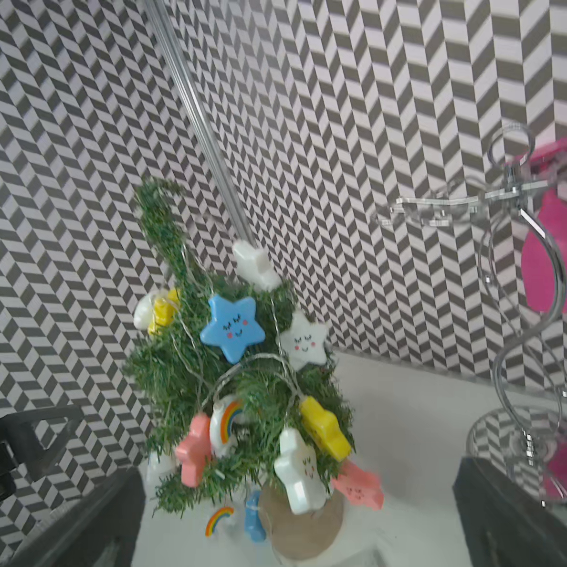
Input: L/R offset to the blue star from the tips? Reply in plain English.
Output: Measured sideways from the fingers, the position of the blue star is 1.2 inches to the left.
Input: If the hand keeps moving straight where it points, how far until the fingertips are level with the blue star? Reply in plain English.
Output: Along where the gripper points, the separation between its tips and the blue star is 7.6 inches.
